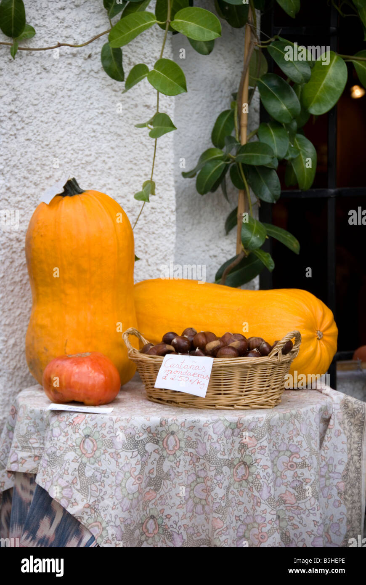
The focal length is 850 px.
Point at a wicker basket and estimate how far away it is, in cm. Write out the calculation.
Position in the image: (224, 377)
Edge pixels: (141, 377), (283, 377)
Size in the image = 283 - 141 = 142 px
Real size ≈ 25.5 cm
Distance from the camera = focal length * real size / size in the image = 850 * 25.5 / 142 = 152.6 cm
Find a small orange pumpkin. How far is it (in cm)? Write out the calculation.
Position in the image: (81, 379)
Edge pixels: (42, 379), (120, 379)
Size in the image = 120 - 42 = 78 px
Real size ≈ 14.2 cm
Distance from the camera = focal length * real size / size in the image = 850 * 14.2 / 78 = 154.7 cm
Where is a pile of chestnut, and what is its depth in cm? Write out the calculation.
Position in the image: (211, 344)
Edge pixels: (144, 346), (291, 347)
Size in the image = sqrt((291 - 144)^2 + (347 - 346)^2) = 147 px
Real size ≈ 27.1 cm
Distance from the camera = focal length * real size / size in the image = 850 * 27.1 / 147 = 156.7 cm
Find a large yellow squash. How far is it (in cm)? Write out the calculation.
Position in the image: (79, 279)
Edge pixels: (74, 179), (78, 352)
Size in the image = sqrt((78 - 74)^2 + (352 - 179)^2) = 173 px
Real size ≈ 34.5 cm
Distance from the camera = focal length * real size / size in the image = 850 * 34.5 / 173 = 169.5 cm
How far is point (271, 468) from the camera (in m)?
1.487
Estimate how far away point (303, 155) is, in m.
2.016
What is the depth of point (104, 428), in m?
1.478
